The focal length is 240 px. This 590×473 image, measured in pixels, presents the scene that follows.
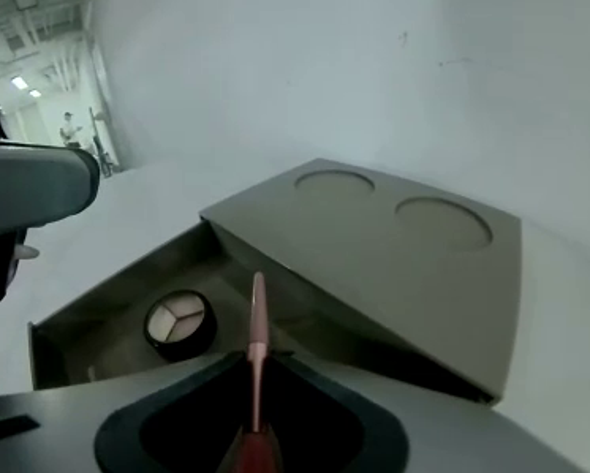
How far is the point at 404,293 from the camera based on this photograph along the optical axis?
0.424 feet

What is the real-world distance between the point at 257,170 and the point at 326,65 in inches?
9.63

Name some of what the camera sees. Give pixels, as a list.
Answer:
- pink brush (257, 315)

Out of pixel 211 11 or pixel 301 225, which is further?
pixel 211 11

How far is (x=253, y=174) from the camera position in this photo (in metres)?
0.45

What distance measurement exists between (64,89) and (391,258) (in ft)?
14.64

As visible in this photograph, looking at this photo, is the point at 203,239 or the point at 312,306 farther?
the point at 203,239

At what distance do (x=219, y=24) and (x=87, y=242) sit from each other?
2.107 feet

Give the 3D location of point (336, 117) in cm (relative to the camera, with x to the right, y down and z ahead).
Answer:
(8.3, -22.7, 43.0)

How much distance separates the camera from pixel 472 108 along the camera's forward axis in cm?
27.3

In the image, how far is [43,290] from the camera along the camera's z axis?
0.19m

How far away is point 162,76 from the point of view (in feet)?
2.77

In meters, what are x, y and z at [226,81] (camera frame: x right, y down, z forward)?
(-0.185, -0.447, 0.588)

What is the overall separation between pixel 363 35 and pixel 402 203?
0.31 metres

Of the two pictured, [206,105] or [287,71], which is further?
[206,105]

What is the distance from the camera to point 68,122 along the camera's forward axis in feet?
7.82

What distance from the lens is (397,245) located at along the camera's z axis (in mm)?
162

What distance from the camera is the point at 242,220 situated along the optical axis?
195 millimetres
